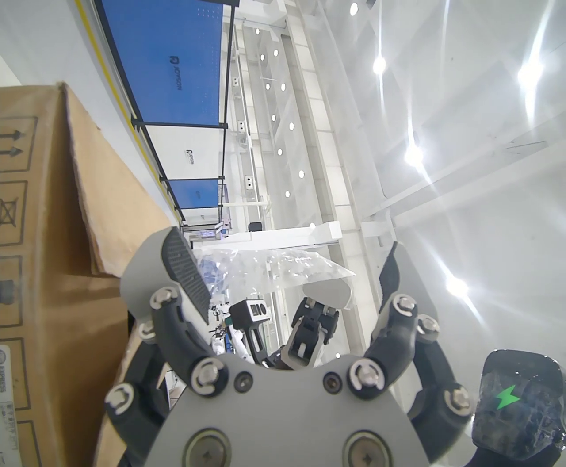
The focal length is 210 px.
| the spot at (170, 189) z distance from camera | 4.15 m. |
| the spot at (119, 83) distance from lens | 2.05 m. |
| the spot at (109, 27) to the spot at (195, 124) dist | 1.27 m. |
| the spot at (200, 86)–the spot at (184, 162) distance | 1.49 m. |
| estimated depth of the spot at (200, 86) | 2.25 m. |
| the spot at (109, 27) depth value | 1.53 m. |
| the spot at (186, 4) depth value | 1.52 m. |
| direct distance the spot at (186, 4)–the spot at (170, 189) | 3.20 m. |
